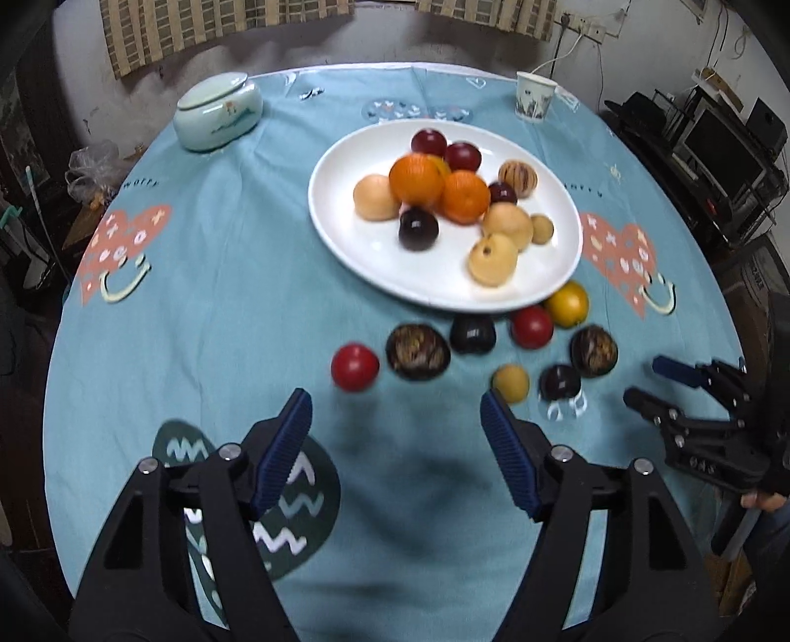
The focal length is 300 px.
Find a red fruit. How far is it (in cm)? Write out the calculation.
Position in the image: (355, 364)
Endpoints: (337, 385), (370, 351)
Span in the image = √((370 − 337)² + (385 − 351)²) = 47 px
Actual span ≈ 3.0 cm
Distance from the camera = focal length × actual span ÷ span in the image = 300 × 3.0 ÷ 47 = 19.1 cm
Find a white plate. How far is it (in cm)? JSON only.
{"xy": [434, 277], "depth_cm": 23.2}
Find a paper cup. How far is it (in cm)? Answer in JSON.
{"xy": [536, 90], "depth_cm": 34.4}
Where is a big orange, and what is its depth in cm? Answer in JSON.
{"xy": [464, 197], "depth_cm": 23.3}
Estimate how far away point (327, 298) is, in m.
0.22
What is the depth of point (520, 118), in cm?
39.9
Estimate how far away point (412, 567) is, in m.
0.14
